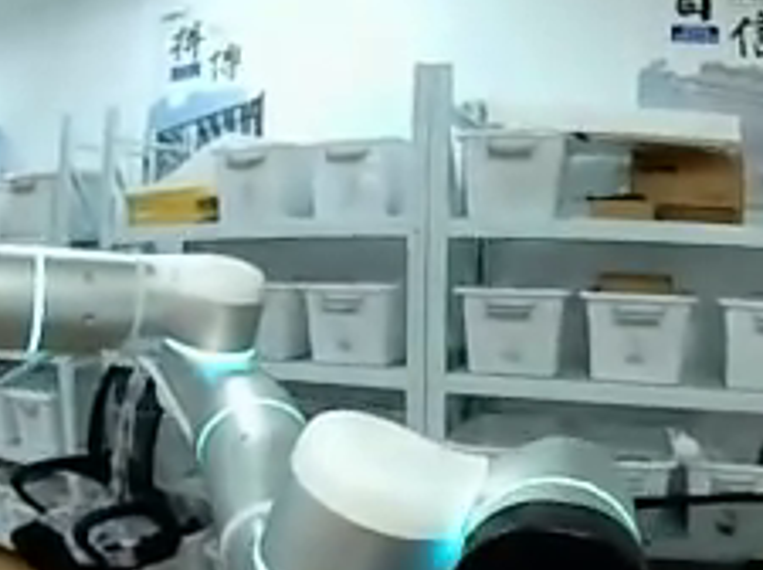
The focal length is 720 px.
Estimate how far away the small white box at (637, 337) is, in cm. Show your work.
Physical span ≈ 25.3 cm
Endpoints: (588, 335), (687, 341)
Apparent span = √((687 - 588)² + (341 - 335)²) = 99 px
Depth = focal length · physical span / apparent span = 720 · 25.3 / 99 = 184.0 cm
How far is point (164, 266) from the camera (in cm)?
64.4
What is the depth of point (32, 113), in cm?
287.3
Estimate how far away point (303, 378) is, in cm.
203.9
